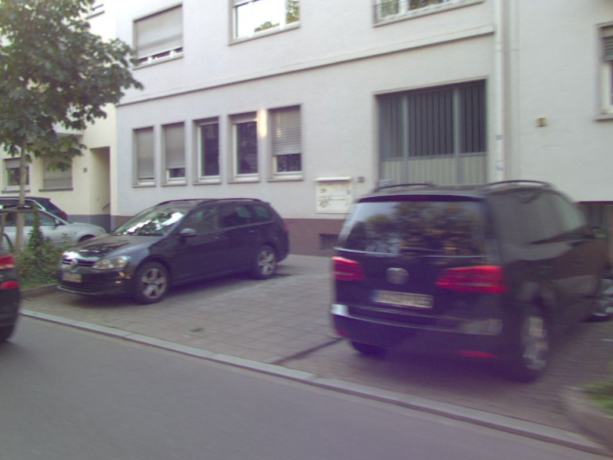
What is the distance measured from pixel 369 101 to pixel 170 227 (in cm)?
490

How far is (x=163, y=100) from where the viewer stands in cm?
1637

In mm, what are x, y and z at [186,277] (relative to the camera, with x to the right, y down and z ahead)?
(-1892, 720, 9134)

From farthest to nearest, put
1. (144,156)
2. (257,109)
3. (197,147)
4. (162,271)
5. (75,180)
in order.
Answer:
(75,180) > (144,156) > (197,147) > (257,109) > (162,271)

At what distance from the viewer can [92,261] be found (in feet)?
27.4

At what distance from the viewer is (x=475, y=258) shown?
4.55 meters

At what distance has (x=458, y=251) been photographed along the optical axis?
4.66 metres

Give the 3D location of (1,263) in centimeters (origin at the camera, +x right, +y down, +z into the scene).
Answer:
(-300, 32, 560)

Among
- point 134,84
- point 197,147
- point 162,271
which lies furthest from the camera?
point 197,147

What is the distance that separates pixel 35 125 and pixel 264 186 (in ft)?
19.6

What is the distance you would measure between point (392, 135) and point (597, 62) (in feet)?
14.8

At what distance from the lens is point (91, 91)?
448 inches

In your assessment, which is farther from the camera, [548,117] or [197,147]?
[197,147]

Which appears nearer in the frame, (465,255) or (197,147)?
(465,255)

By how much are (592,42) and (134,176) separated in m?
12.6

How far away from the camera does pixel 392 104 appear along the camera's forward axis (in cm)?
1318

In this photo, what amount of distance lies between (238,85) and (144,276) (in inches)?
295

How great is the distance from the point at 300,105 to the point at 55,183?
1110cm

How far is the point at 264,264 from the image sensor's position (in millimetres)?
10752

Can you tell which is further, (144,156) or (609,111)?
(144,156)

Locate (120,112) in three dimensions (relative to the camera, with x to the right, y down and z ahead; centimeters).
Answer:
(-575, -352, 1762)

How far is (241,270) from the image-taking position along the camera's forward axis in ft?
33.6

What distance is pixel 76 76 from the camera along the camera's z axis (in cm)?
1060
